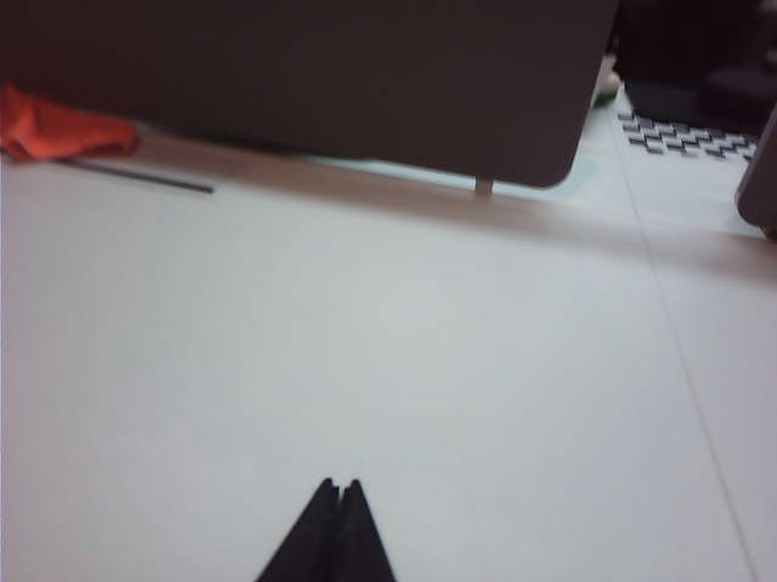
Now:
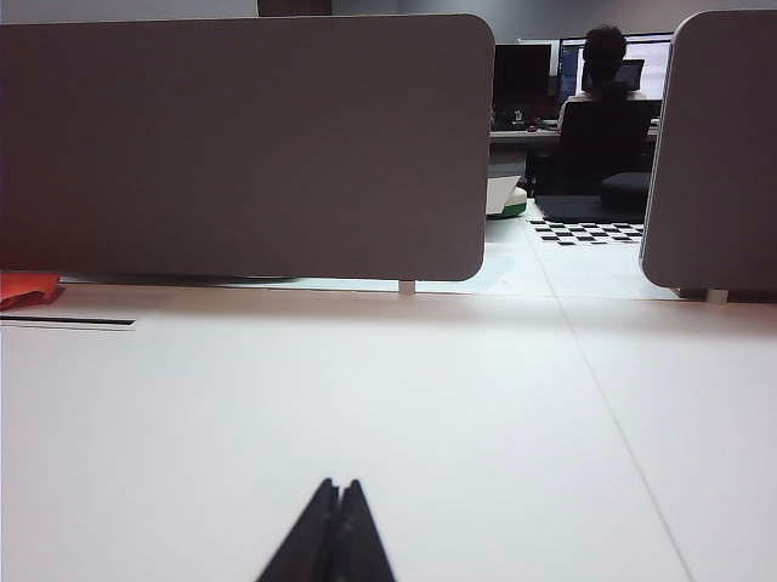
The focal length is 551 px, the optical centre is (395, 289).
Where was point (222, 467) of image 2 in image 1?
[310, 368]
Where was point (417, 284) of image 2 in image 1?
[494, 185]
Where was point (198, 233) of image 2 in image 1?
[277, 101]
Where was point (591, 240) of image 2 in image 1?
[681, 151]
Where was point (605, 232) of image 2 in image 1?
[697, 141]
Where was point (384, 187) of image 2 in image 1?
[481, 78]
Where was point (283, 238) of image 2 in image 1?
[364, 119]
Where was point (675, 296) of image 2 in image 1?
[763, 236]
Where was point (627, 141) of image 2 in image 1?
[733, 18]
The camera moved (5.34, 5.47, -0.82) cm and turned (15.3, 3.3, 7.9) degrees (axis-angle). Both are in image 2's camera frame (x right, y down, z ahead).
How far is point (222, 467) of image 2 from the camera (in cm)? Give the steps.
Match in image 1: (310, 368)
Lens distortion: small
Without the rotation = (310, 368) rotated by (-15.3, -3.3, -7.9) degrees = (292, 544)
Parallax in y = 544 − 467 = 77 px
Pixels from centre = 544 − 289 = 255 px
Depth = (focal length × move down − pixels from centre × move ahead) / parallax = (551 × 5.47 − 255 × (-0.82)) / 77 = (3013.97 − (-209.1)) / 77 = 3223.07 / 77 = 41.9 cm
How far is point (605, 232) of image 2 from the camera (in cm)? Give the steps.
Match in image 1: (697, 141)
Lens distortion: small
Without the rotation = (697, 141) rotated by (-15.3, -3.3, -7.9) degrees = (634, 258)
Parallax in x = 634 − 605 = 29 px
Pixels from centre = 634 − 395 = 239 px
Depth = (focal length × move right − pixels from centre × move ahead) / parallax = (551 × 5.34 − 239 × (-0.82)) / 29 = (2942.34 − (-195.98)) / 29 = 3138.32 / 29 = 108.2 cm
